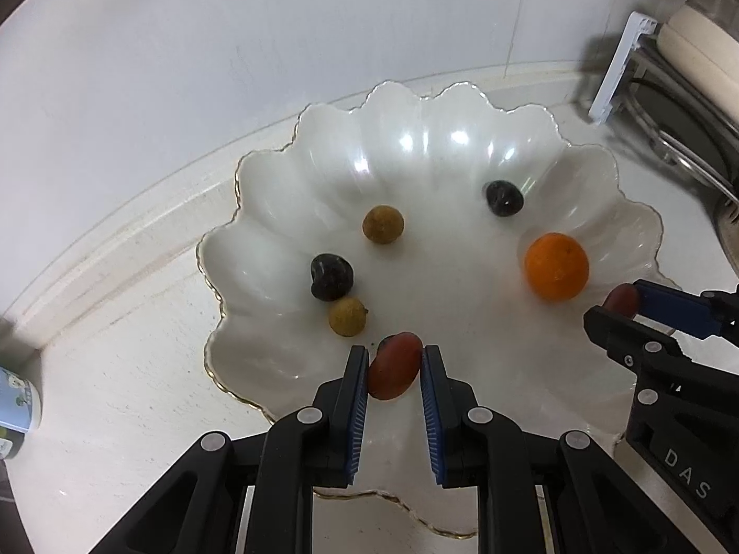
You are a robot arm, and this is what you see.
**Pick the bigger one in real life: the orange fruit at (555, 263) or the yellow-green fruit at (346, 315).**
the orange fruit

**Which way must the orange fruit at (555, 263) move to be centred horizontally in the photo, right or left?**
left

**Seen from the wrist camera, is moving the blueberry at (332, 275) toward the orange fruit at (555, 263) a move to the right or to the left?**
right

